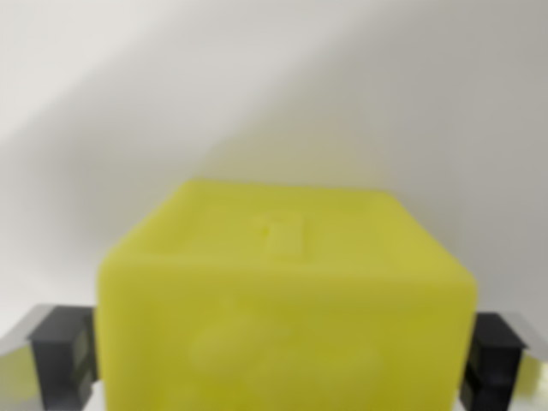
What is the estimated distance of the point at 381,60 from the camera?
9.9 centimetres

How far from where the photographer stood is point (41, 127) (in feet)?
0.338

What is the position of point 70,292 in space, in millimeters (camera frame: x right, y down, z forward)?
(-56, 23, 116)

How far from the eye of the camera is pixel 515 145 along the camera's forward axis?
0.346 ft

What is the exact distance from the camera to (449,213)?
110 mm

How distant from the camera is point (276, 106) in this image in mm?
102

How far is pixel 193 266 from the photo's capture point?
62 millimetres

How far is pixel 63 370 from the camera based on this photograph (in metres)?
0.087

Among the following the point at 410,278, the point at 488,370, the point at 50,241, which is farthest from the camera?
the point at 50,241

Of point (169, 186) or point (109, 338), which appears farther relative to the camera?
point (169, 186)

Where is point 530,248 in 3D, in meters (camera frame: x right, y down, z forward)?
(0.065, 0.011, 0.114)

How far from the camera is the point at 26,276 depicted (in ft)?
0.377

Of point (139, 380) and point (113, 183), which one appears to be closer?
point (139, 380)

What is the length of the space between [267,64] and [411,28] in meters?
0.033

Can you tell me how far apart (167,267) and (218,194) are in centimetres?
3.6

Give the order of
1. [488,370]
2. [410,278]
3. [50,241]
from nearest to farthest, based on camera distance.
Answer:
[410,278]
[488,370]
[50,241]

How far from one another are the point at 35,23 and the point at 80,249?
0.177ft

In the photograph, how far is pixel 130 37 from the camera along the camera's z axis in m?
0.097

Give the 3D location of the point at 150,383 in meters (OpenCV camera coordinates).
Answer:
(-0.020, 0.027, 0.067)

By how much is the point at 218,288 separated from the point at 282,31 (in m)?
0.062

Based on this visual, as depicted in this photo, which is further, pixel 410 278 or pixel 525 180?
pixel 525 180

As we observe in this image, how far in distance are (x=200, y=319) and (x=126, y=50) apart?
6.6cm
